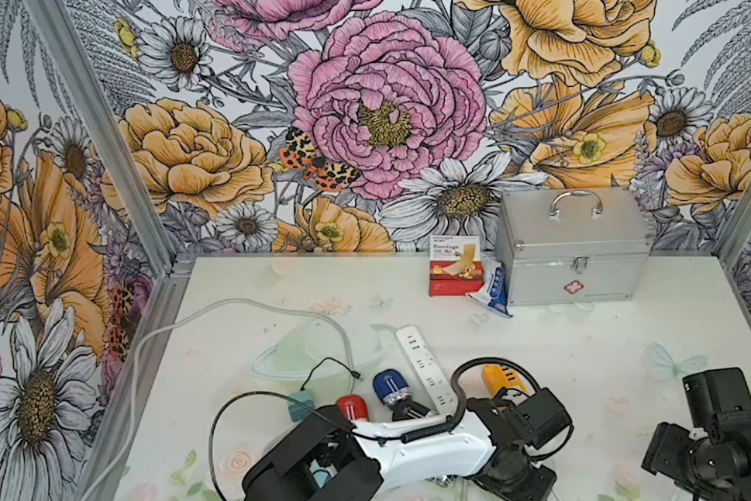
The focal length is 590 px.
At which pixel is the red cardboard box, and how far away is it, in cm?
(456, 267), 117.1 cm
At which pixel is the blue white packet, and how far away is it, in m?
(493, 292), 1.121 m
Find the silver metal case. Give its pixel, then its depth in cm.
(560, 245), 106.2 cm
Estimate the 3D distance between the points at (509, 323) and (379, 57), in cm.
52.5
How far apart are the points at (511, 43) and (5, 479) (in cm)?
97.0
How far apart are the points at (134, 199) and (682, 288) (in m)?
1.089
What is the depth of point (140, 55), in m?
0.942
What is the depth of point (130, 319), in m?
1.150
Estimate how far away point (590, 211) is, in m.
1.093
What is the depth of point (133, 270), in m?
1.159
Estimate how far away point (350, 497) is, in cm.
49.5
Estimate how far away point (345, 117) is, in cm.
102.7
